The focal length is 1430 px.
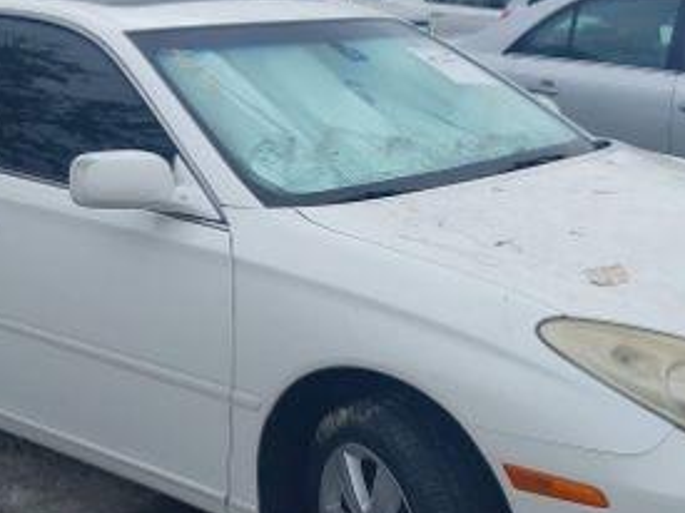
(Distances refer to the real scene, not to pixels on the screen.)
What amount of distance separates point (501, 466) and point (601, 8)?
17.7 feet

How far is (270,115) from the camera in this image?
13.2 ft

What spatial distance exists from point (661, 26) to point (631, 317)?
495cm

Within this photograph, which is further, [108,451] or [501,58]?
[501,58]

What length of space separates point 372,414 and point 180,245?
0.74 metres

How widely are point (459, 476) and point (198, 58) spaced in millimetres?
1555

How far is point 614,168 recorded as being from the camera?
14.4 feet

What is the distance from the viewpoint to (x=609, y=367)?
10.1 feet

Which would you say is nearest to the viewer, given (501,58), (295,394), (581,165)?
(295,394)

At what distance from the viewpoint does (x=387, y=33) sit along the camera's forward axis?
15.5 feet

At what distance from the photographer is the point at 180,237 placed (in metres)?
3.77

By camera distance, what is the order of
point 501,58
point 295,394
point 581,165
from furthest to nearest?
point 501,58, point 581,165, point 295,394

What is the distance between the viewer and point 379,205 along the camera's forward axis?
3.75 metres

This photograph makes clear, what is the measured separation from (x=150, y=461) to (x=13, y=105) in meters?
1.20

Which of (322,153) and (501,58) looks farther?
(501,58)

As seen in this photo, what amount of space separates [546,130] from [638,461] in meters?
1.84

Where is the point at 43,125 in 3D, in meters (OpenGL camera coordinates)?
(-0.88, 0.38, -4.28)

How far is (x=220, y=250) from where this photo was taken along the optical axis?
12.1 ft

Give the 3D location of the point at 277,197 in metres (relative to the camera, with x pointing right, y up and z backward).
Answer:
(-0.17, 0.15, -3.72)

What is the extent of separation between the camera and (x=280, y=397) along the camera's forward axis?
3.58 m

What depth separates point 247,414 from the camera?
3665 millimetres

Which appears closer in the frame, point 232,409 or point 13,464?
point 232,409

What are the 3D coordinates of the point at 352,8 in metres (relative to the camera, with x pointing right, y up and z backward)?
(0.03, 0.81, -4.80)
